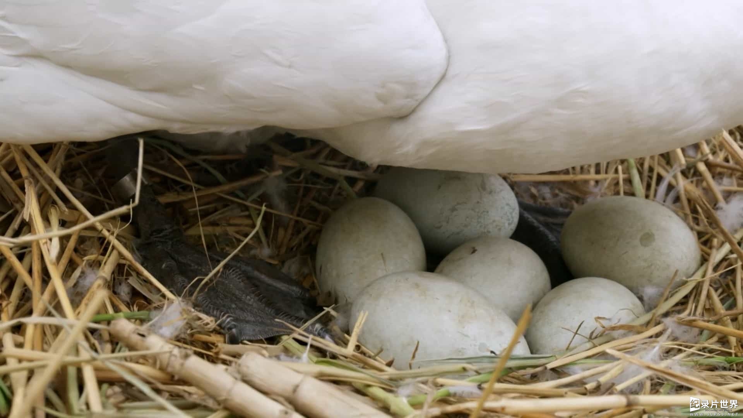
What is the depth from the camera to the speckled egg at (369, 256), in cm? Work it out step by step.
Edge pixels: (316, 276), (419, 232)
Actual span across the line of sight ≈ 7.3 cm
Span in pixels = √((419 - 316)² + (276 - 232)²) = 112 px
Focal length ≈ 2040 px
Distance from the camera = focal length × actual span / span in pixels = 2040 × 7.3 / 112 = 133.0 cm
